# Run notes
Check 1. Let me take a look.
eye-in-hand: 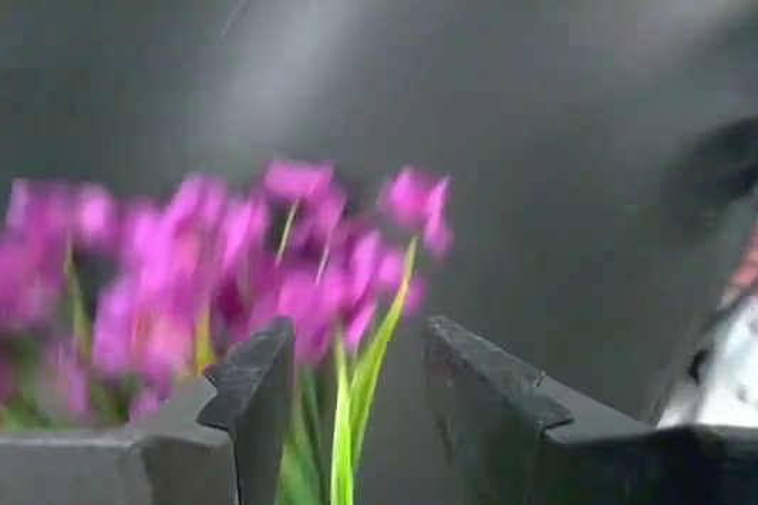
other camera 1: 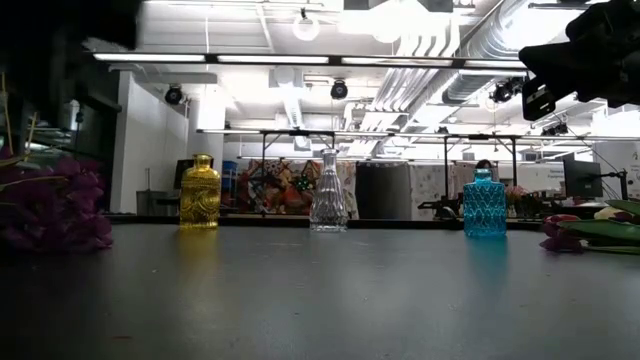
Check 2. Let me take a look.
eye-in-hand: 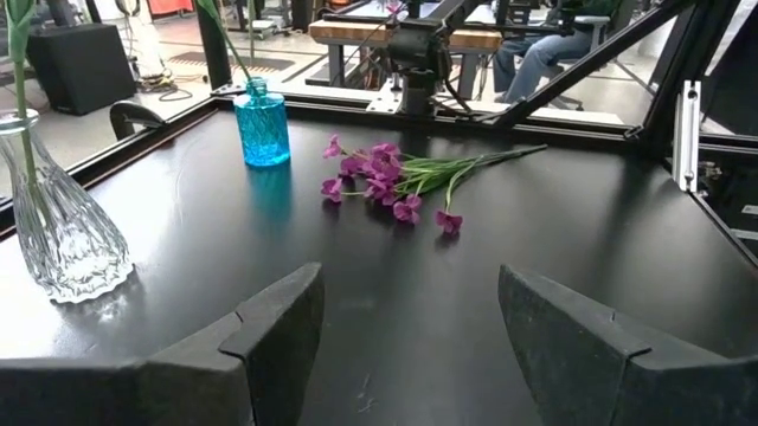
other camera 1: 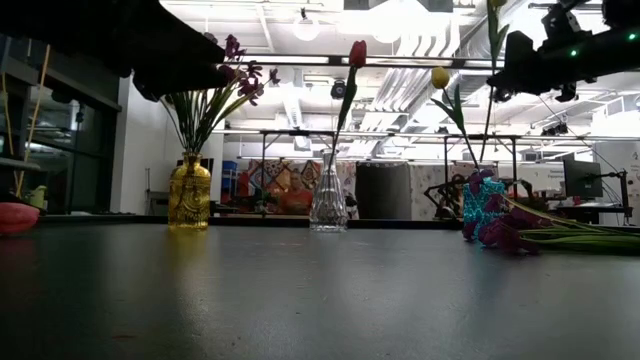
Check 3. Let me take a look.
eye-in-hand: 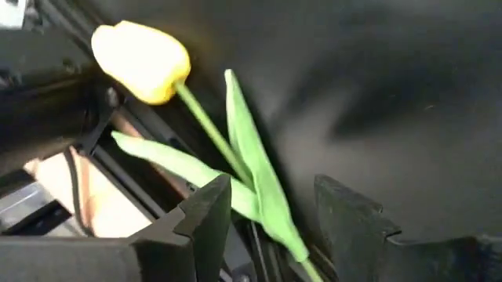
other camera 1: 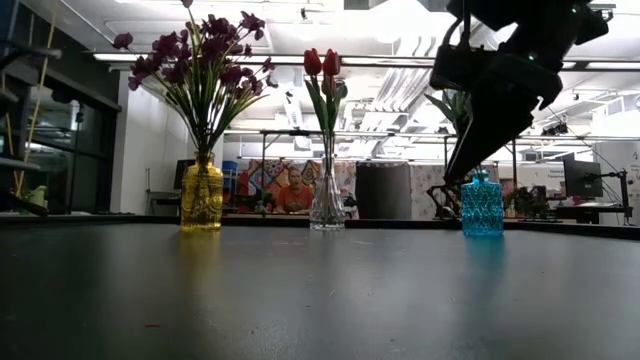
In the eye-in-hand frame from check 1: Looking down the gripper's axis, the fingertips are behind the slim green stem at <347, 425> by nine centimetres.
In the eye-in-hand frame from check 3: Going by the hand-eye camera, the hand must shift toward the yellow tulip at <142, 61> up.
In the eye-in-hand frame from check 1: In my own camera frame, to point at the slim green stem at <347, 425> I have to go down.
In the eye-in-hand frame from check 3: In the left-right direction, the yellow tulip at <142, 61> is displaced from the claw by six centimetres left.
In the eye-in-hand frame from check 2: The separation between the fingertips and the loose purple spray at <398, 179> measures thirty-five centimetres.
